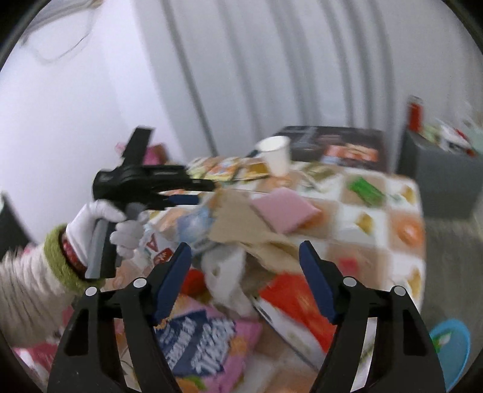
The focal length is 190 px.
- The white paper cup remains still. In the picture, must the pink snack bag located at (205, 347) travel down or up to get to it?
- up
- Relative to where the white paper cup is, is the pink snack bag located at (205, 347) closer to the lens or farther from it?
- closer
